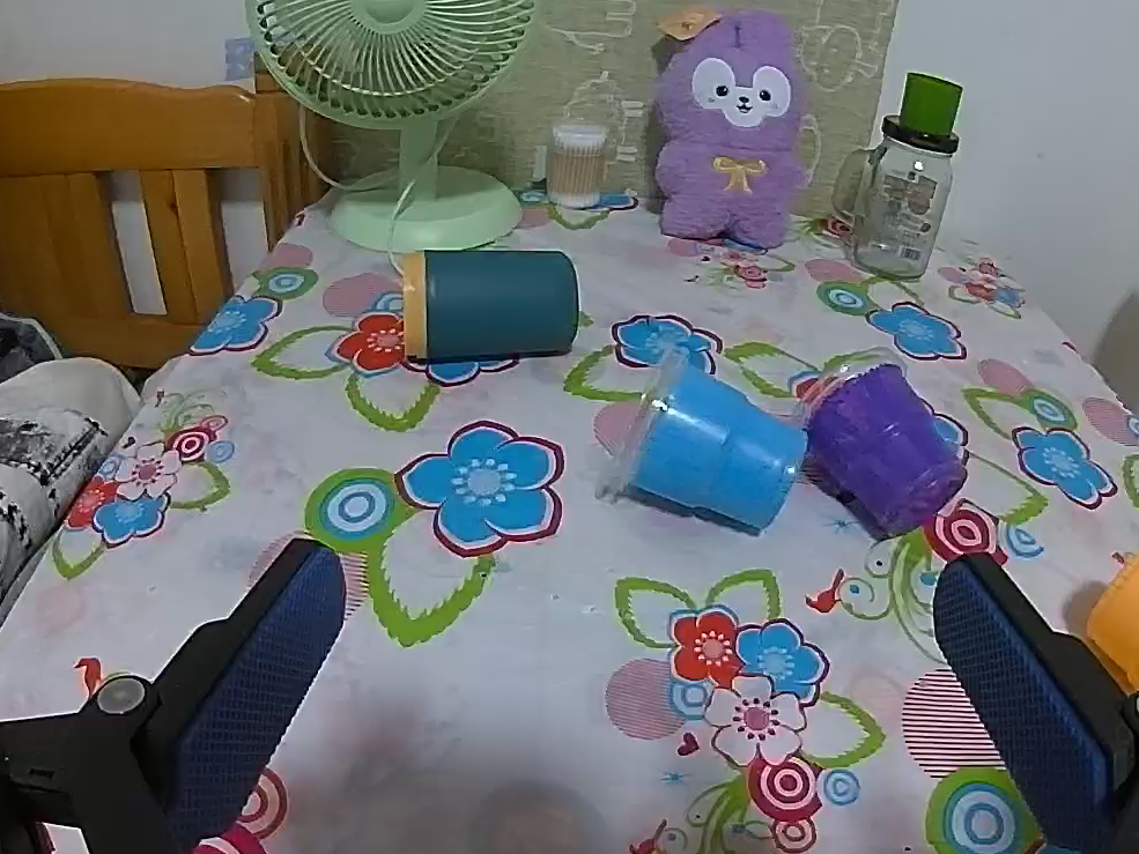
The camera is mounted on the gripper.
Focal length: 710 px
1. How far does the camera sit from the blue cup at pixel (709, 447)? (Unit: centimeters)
32.0 cm.
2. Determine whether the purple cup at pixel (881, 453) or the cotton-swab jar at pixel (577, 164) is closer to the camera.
The purple cup.
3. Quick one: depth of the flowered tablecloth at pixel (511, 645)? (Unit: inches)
10.8 in.
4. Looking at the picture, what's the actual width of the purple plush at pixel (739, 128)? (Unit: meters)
0.132 m.
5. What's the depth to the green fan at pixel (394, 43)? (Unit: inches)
17.4 in.
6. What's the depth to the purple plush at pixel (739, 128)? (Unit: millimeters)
606 mm.
